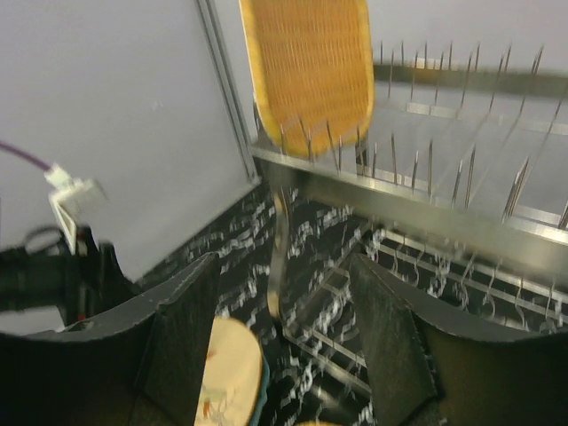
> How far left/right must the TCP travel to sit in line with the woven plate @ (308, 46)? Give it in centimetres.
2.4 cm right
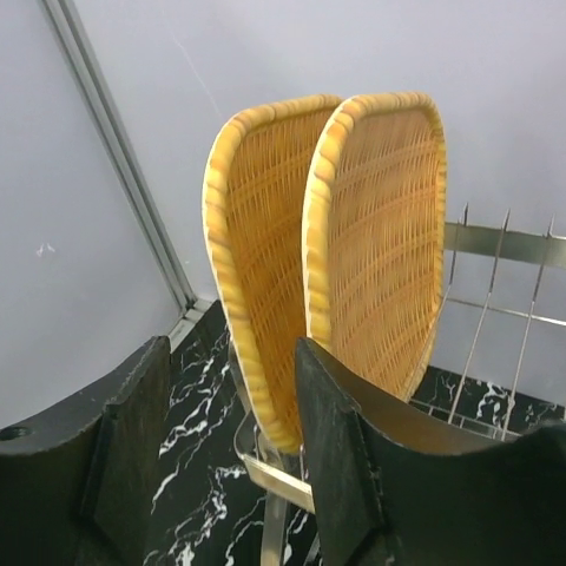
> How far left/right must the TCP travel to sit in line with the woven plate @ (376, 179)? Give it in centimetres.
7.6 cm right
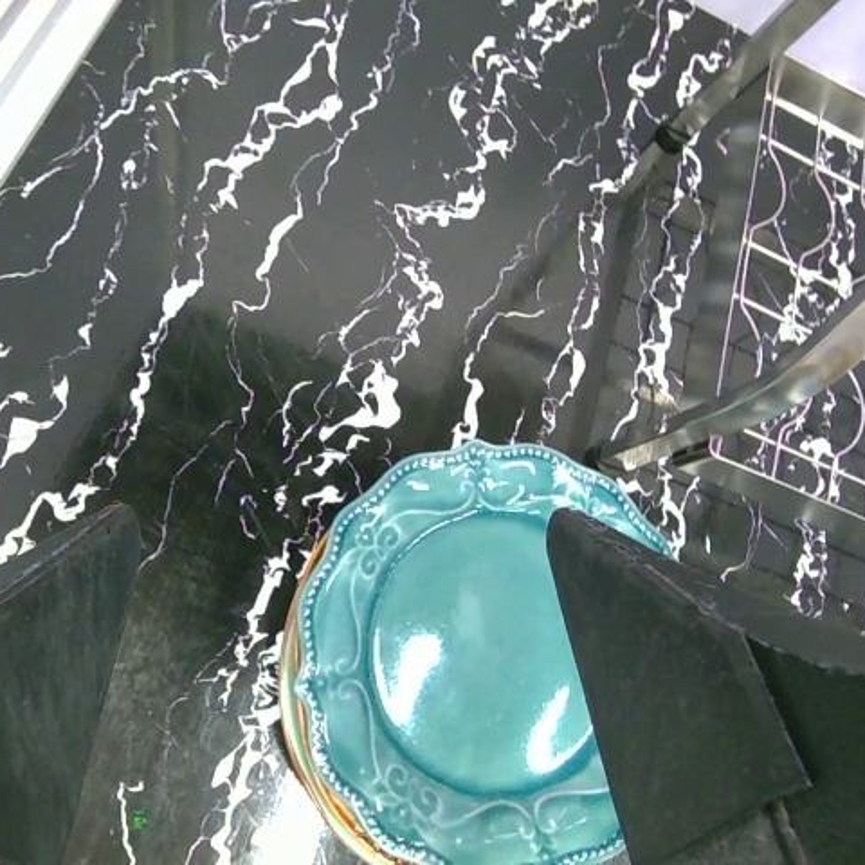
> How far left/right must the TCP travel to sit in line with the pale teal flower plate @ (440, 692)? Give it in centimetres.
4.2 cm right
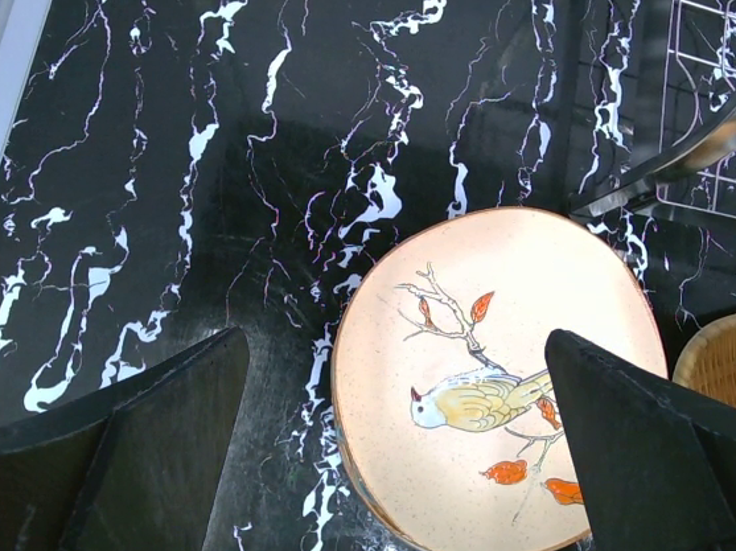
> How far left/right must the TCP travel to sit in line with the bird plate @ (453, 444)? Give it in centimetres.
2.9 cm right
